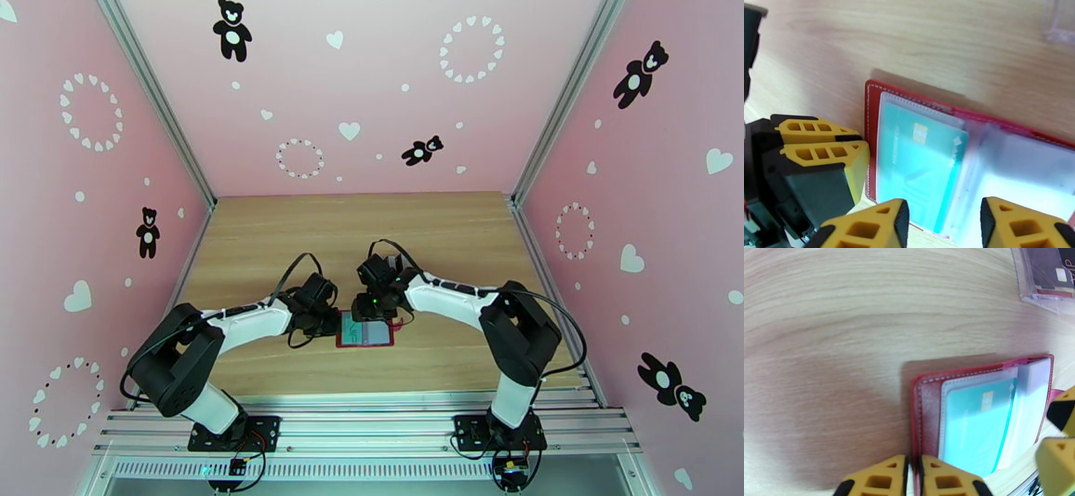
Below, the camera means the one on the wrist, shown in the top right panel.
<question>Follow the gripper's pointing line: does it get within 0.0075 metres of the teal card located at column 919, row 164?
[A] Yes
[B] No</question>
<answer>B</answer>
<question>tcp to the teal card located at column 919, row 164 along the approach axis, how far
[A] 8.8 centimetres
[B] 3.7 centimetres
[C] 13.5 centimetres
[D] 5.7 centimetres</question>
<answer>B</answer>
